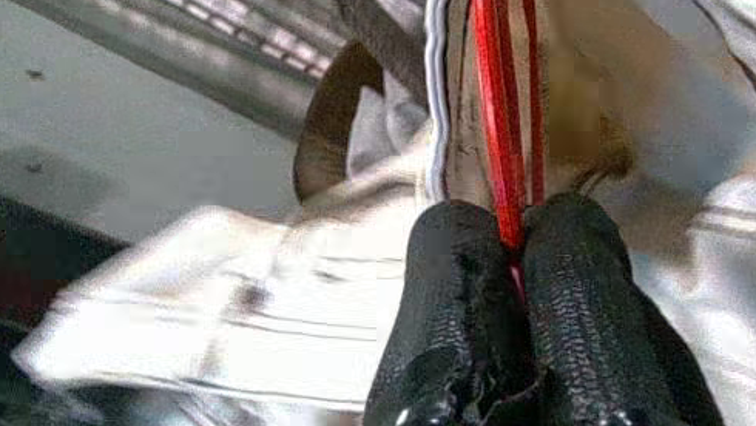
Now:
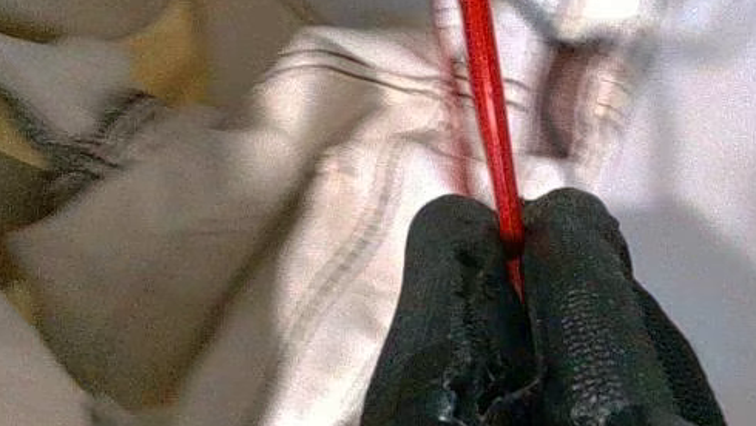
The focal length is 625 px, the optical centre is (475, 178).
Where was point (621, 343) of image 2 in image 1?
on the gripper
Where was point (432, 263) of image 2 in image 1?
on the gripper
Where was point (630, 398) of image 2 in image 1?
on the gripper
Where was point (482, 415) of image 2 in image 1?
on the gripper
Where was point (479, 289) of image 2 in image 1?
on the gripper
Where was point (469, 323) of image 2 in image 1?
on the gripper
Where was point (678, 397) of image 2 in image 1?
on the gripper
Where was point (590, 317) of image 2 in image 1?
on the gripper
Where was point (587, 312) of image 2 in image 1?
on the gripper
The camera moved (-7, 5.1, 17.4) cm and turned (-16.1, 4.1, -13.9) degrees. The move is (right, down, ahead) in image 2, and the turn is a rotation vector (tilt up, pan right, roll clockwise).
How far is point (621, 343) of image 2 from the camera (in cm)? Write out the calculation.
In image 1: it moves with the camera, so can't triangulate
Estimated depth: about 6.2 cm
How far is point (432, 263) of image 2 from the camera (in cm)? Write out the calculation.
In image 1: it moves with the camera, so can't triangulate
Estimated depth: about 7.7 cm
